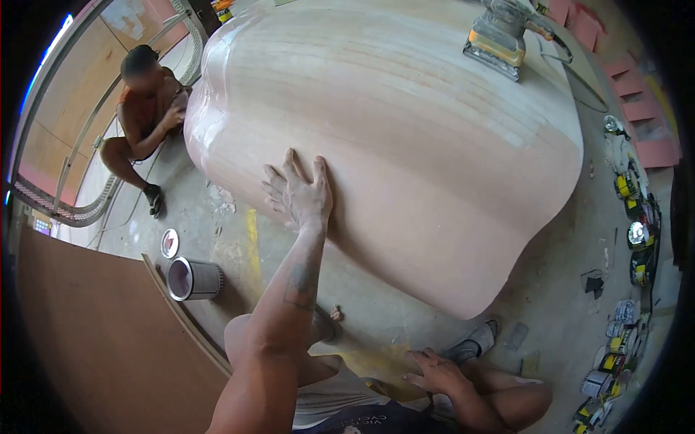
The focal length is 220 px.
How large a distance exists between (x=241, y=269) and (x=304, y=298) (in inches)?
24.05

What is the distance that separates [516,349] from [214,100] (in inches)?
53.44

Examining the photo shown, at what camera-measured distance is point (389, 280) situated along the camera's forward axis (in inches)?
16.82

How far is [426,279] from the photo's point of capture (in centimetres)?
39.0

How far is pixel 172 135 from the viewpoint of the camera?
1051 millimetres

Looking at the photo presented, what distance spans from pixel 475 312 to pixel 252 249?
0.769 metres

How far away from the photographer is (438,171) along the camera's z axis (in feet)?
1.067

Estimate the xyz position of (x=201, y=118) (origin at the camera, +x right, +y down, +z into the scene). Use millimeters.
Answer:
(-432, -280, 503)

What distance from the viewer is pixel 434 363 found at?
363 millimetres

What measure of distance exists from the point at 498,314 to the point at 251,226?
1.071 m

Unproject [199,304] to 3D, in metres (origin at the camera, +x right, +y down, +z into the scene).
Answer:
(-0.651, 0.395, 0.747)

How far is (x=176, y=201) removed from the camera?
90.4 centimetres

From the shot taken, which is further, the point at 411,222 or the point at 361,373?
the point at 361,373

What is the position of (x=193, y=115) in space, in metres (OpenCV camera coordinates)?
(-0.496, -0.313, 0.528)

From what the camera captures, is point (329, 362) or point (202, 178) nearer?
point (329, 362)

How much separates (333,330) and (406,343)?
26.1 centimetres

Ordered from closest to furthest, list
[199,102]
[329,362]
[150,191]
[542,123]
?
1. [542,123]
2. [329,362]
3. [199,102]
4. [150,191]

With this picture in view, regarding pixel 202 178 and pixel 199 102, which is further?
pixel 202 178

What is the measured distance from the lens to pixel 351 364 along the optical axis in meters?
0.647

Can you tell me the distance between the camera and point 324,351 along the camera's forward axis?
684 mm

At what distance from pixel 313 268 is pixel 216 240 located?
0.704m

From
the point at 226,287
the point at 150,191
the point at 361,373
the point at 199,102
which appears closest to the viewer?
the point at 199,102

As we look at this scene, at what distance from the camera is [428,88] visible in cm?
26.7
